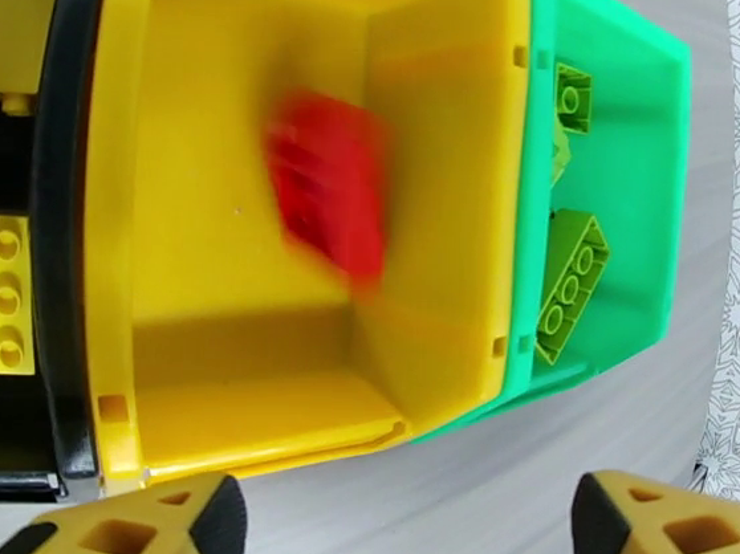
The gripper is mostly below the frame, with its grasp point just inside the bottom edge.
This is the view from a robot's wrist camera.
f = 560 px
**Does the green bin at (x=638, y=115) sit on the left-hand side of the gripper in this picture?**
No.

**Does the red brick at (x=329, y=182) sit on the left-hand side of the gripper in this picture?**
Yes.

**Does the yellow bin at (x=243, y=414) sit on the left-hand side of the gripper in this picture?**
Yes.

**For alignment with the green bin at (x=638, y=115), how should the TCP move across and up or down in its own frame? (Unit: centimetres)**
The in-plane displacement from the gripper axis to the green bin at (x=638, y=115) amounts to 11.5 cm right and 2.6 cm up.

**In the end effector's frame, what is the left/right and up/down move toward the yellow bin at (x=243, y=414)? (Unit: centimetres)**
You'd move 5.2 cm left and 4.9 cm down.

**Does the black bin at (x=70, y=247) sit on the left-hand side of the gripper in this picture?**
Yes.

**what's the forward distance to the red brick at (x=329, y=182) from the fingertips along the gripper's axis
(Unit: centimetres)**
Roughly 10.9 cm.

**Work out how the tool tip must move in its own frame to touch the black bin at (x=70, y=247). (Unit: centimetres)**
It's 6.3 cm left, 4.1 cm up and 2.4 cm forward.

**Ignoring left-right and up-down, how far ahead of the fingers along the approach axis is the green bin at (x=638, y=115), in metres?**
About 0.184 m, forward only.

